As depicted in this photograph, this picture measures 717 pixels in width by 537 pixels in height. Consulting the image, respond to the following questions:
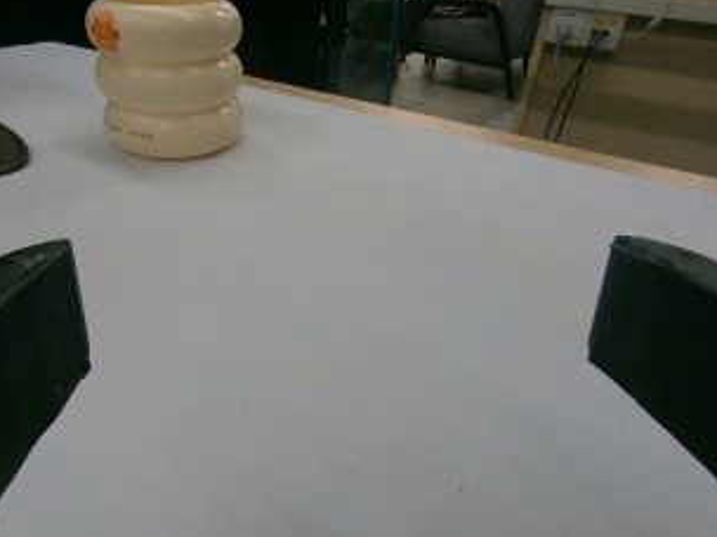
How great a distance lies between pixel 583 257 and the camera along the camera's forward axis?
0.945 feet

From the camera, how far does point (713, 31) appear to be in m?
1.269

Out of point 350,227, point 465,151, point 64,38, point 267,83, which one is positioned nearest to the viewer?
point 350,227

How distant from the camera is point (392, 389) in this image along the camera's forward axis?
0.632 ft

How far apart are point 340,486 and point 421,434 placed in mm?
35

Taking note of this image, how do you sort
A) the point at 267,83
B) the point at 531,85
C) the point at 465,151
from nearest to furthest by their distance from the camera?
the point at 465,151 < the point at 267,83 < the point at 531,85

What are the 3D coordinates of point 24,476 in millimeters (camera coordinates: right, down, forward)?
(-102, 64, 146)

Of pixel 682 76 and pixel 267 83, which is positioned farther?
pixel 682 76

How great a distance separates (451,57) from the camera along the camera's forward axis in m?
3.249

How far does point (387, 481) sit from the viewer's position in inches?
6.32

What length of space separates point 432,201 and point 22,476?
261 mm

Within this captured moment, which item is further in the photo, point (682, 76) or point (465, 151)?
point (682, 76)

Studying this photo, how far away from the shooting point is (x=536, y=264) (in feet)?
0.911

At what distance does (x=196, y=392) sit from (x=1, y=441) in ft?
0.406

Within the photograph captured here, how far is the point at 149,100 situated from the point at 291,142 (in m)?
0.117

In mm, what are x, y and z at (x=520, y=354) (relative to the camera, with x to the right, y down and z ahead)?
(65, 35, 217)

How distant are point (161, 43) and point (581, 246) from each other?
275 mm

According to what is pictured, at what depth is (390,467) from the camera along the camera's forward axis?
16.5 cm

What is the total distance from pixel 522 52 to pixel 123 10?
332.2 centimetres

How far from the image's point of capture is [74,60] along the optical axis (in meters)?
0.577

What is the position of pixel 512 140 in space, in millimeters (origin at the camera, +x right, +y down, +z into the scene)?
(146, -123, 507)

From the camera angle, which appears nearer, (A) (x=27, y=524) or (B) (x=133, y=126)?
(A) (x=27, y=524)

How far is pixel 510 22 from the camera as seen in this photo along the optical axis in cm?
309.7
